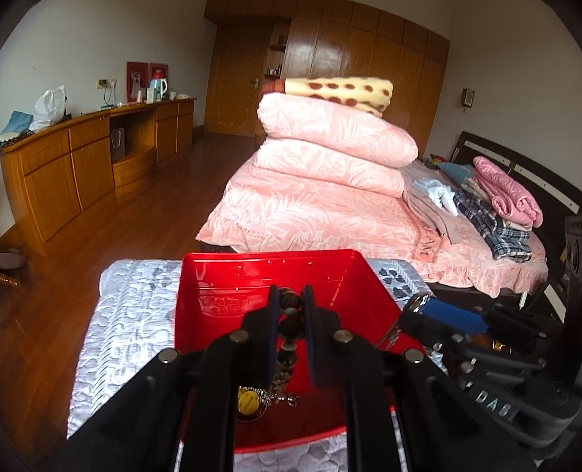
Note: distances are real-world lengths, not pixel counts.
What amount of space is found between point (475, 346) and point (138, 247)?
1.353 m

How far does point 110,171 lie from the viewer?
1.252 m

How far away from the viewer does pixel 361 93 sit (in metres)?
0.748

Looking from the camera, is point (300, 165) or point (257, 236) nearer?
point (257, 236)

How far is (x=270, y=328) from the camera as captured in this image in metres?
0.085

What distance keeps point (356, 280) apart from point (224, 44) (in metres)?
4.129

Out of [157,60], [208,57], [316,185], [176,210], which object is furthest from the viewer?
[208,57]

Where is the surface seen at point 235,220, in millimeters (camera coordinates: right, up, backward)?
(-178, 49, -734)

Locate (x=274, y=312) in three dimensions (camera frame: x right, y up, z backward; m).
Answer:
(-0.007, -0.033, -0.096)

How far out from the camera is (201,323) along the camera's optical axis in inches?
10.55

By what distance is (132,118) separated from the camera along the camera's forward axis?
146.9 cm

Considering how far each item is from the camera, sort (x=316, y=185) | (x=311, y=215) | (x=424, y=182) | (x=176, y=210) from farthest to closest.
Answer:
(x=176, y=210)
(x=424, y=182)
(x=316, y=185)
(x=311, y=215)

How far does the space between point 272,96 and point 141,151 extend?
1431 millimetres

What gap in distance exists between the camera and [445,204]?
944 mm

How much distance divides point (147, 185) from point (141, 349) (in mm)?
1849

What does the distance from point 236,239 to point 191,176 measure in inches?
57.88

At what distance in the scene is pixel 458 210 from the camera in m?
1.007

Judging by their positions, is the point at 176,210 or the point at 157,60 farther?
the point at 157,60

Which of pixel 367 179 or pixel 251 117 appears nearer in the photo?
pixel 367 179

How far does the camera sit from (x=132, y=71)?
143.8 cm

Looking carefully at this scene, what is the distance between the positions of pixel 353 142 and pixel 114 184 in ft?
5.375

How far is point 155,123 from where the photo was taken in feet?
5.388

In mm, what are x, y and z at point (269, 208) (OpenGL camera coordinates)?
(-66, 86, -718)
